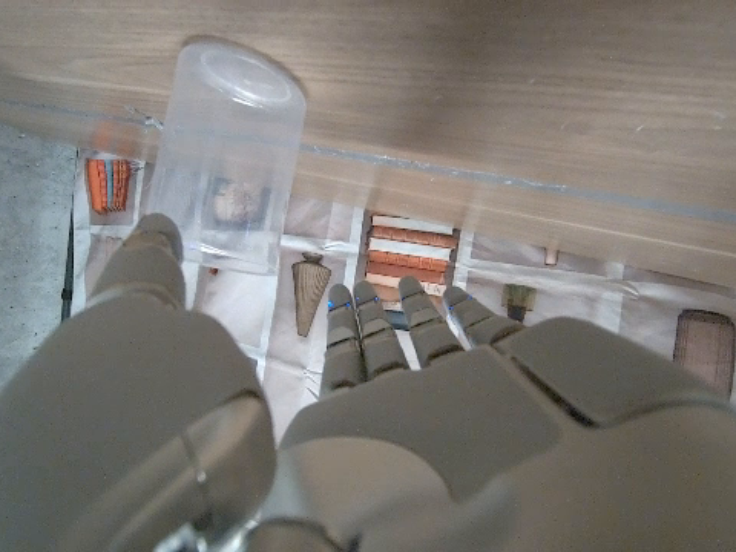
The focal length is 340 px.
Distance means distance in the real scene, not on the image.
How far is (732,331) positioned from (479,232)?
29.5 centimetres

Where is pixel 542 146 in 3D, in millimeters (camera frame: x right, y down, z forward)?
(90, -62, 188)

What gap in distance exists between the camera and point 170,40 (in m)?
0.166

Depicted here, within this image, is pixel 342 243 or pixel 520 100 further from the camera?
pixel 342 243

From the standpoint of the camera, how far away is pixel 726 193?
193mm

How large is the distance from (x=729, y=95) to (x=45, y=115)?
2.169 feet

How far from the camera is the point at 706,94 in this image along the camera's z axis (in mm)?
123

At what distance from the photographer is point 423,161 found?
254mm

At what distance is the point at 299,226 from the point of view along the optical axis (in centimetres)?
58.8

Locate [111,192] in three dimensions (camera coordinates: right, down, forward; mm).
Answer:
(-592, -177, 745)

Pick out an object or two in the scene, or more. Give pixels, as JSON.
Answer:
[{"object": "cup", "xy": [224, 154]}]

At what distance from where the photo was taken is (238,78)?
0.166 metres

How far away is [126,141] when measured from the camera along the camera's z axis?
0.493 metres

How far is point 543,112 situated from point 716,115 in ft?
0.178

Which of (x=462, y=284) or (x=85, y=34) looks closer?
(x=85, y=34)

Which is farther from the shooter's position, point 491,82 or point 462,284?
point 462,284

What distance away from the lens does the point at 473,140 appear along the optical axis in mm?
200

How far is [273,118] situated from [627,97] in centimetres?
15.3
